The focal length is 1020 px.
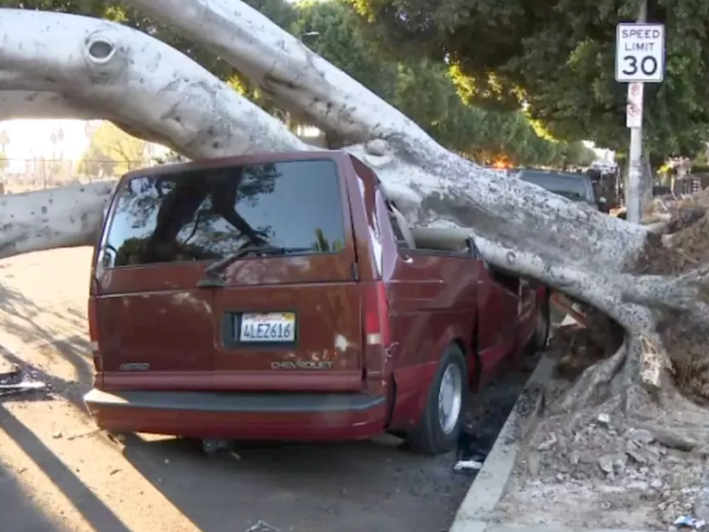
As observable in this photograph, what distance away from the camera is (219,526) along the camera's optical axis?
5445 mm

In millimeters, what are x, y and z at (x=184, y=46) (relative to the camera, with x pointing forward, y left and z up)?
(17080, 2838, 3674)

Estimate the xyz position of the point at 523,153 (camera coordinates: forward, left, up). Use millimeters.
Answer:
(64685, -10796, 7198)

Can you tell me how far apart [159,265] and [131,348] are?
53cm

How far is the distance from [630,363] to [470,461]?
1.47 metres

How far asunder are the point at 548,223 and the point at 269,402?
3.33 meters

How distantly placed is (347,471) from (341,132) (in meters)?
2.81

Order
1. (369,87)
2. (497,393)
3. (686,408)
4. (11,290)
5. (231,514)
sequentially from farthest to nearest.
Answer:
(369,87) > (11,290) > (497,393) > (686,408) > (231,514)

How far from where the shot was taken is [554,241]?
7.99 meters

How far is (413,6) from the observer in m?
15.7

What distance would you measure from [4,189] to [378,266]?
68.5ft

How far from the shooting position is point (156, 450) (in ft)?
22.6

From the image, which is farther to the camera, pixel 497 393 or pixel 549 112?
pixel 549 112

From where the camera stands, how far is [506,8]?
1440cm

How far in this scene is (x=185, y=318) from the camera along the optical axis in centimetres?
585

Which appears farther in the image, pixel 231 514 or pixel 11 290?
pixel 11 290

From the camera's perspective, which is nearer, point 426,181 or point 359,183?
point 359,183

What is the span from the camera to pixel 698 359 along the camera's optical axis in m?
7.30

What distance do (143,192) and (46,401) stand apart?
283 cm

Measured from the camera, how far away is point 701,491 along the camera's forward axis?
17.9 ft

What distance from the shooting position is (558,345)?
10014 mm

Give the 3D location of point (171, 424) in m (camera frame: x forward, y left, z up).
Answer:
(5.84, 1.05, -0.91)

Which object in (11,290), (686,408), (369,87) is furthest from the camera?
(369,87)
